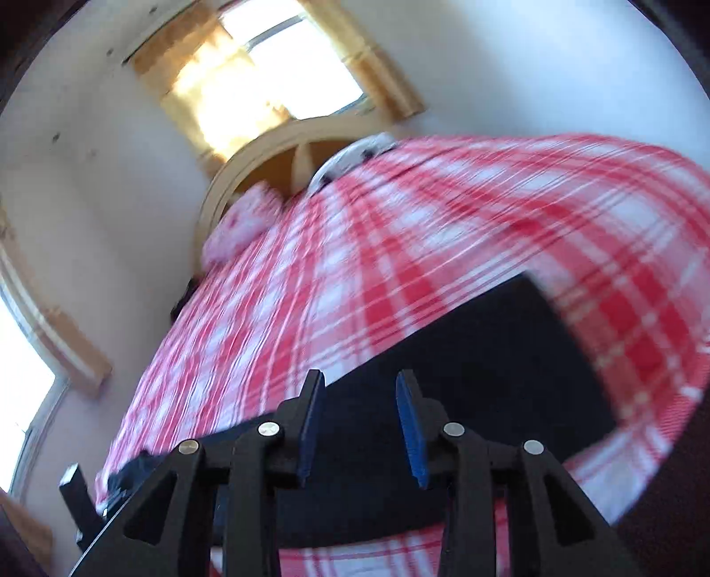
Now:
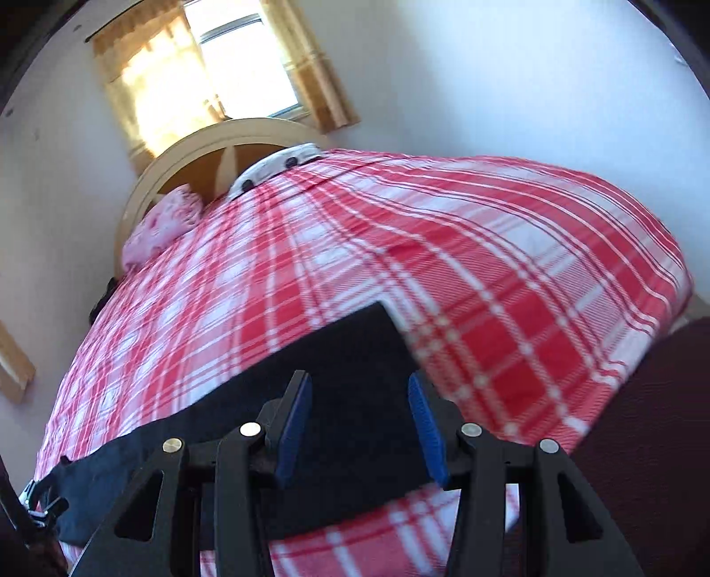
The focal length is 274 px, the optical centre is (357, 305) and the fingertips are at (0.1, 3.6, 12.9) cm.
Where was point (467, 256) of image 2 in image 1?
[586, 230]
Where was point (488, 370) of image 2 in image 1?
[622, 339]
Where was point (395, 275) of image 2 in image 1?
[525, 249]
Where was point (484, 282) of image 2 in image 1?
[609, 253]
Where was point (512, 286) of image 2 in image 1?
[631, 257]
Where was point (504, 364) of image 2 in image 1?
[633, 334]
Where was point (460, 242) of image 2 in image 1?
[576, 216]
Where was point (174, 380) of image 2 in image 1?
[286, 368]
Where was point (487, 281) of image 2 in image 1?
[611, 253]
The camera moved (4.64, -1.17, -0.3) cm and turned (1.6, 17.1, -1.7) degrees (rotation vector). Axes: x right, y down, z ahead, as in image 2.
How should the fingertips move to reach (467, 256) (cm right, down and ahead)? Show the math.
Match in image 1: (586, 230)
Lens distortion: too large to triangulate
Estimated depth ≈ 22.7 cm
Right of the camera ≈ 9.7 cm
Down from the camera ≈ -4.3 cm
From the fingertips = (right, down, depth) - fingertips = (9.7, -4.3, 22.7) - (0.1, 3.6, 12.9) = (9.6, -7.9, 9.8) cm
Between the fingers? no
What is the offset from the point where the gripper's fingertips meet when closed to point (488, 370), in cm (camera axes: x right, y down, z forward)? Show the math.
Match in image 1: (622, 339)
Lens distortion: too large to triangulate
Estimated depth ≈ 16.3 cm
Right of the camera ≈ 8.7 cm
Down from the camera ≈ 4.3 cm
From the fingertips = (right, down, depth) - fingertips = (8.7, 4.3, 16.3) - (0.1, 3.6, 12.9) = (8.6, 0.7, 3.4) cm
Between the fingers? no
